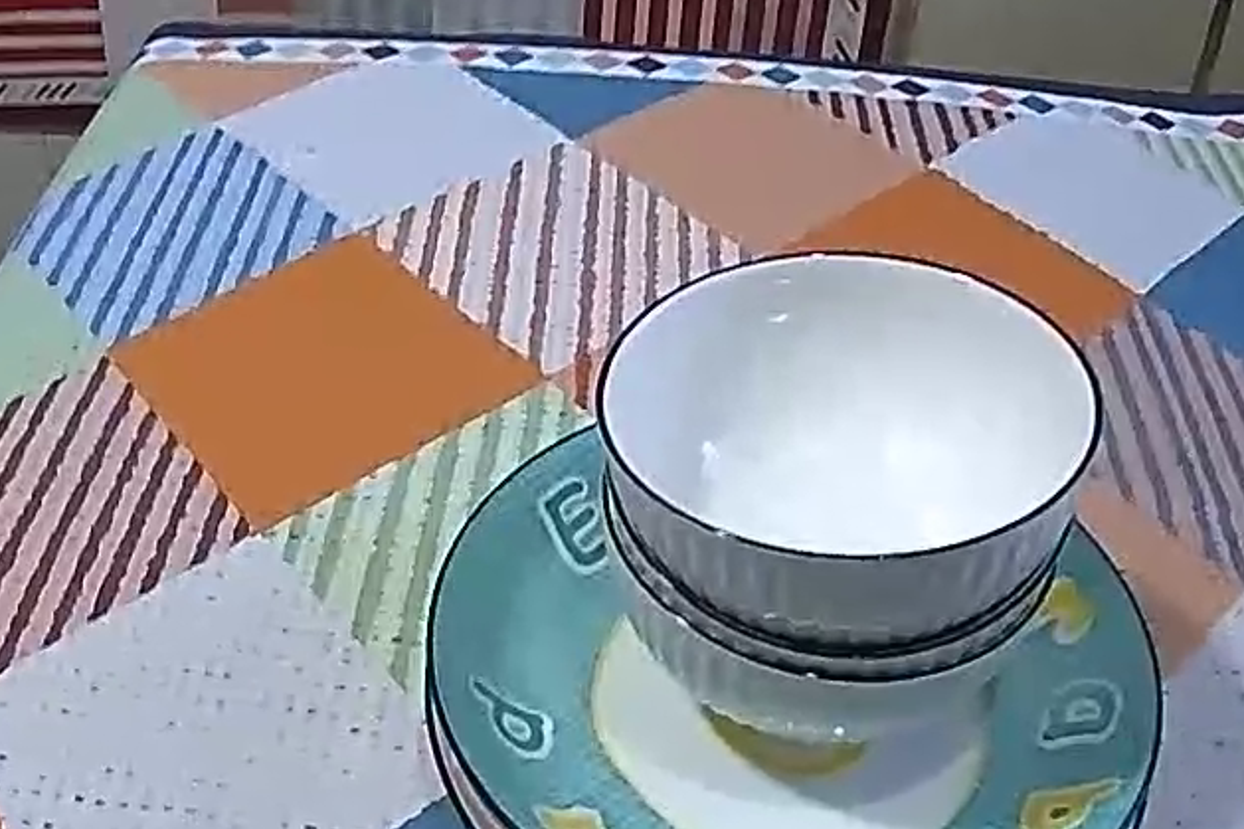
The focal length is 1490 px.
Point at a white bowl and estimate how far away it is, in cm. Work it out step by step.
Pixel: (851, 452)
Endpoints: (606, 452), (1094, 452)
Span in the image = 1094 − 606 = 488 px
Real span ≈ 11.3 cm
Depth = focal length × real span / span in the image = 1490 × 11.3 / 488 = 34.5 cm
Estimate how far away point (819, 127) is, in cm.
67.9
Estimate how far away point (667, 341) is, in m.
0.367
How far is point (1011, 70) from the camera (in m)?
1.418
